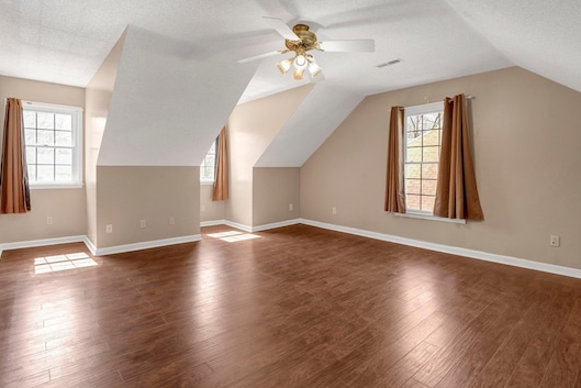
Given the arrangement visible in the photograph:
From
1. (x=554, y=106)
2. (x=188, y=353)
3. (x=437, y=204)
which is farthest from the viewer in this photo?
(x=437, y=204)

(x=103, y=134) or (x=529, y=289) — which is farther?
(x=103, y=134)

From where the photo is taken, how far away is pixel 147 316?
107 inches

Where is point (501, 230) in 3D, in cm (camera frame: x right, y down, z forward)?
(282, 48, 410)

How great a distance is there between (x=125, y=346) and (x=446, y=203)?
422 cm

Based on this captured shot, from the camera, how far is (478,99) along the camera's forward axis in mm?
4234

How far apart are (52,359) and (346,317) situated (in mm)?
2123

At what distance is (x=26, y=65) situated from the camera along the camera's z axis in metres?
4.14

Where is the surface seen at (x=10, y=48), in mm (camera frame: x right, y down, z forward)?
(-3182, -1653, 3580)

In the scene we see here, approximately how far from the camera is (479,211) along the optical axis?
4.24 metres

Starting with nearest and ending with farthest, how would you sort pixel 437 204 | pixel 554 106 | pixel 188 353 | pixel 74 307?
pixel 188 353
pixel 74 307
pixel 554 106
pixel 437 204

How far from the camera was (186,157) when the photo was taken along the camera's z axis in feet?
16.9

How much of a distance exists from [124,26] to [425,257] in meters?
4.52

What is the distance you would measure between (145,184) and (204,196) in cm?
191

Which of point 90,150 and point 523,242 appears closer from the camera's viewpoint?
point 523,242

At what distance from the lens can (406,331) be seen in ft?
7.99

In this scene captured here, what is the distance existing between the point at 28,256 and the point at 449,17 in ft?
19.3

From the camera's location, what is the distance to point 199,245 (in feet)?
16.8

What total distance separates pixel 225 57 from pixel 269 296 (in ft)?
8.98

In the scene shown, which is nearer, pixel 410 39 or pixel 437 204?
pixel 410 39

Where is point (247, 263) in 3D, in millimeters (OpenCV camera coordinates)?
(-566, 920, 4196)

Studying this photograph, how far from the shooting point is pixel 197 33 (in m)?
3.06

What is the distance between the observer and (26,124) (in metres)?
4.93
